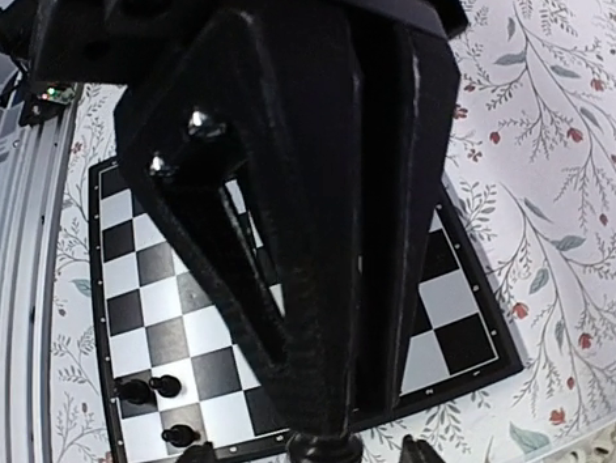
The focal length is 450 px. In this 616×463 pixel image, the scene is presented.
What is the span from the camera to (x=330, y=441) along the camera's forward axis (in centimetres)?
9.1

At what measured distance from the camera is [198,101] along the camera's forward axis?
2.97 inches

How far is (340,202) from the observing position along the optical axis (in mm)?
73

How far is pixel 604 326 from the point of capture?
25.9cm

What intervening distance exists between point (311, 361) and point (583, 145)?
13.60 inches

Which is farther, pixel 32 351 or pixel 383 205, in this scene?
pixel 32 351

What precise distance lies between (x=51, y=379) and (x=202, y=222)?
31.4cm

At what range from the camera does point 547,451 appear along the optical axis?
0.763 feet

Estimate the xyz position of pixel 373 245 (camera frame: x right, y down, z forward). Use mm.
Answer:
(13, 3, 90)

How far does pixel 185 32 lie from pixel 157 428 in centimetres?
27.4

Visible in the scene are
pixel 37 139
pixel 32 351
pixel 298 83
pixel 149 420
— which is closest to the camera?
pixel 298 83

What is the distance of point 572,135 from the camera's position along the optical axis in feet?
1.07

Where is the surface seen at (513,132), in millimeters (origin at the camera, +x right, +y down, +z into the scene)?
(170, -82, 337)

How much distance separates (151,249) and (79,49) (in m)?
0.26

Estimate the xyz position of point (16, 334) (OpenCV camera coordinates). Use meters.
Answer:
(-0.266, 0.093, 0.340)

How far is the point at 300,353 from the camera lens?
8.2cm

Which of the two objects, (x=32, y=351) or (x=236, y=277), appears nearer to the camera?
(x=236, y=277)

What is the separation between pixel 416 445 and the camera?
0.290ft

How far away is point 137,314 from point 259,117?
28.1 centimetres

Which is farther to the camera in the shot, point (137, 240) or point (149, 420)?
point (137, 240)

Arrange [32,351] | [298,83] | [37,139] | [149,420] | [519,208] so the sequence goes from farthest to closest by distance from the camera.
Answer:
1. [37,139]
2. [32,351]
3. [519,208]
4. [149,420]
5. [298,83]

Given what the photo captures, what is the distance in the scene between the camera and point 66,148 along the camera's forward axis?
0.43 metres
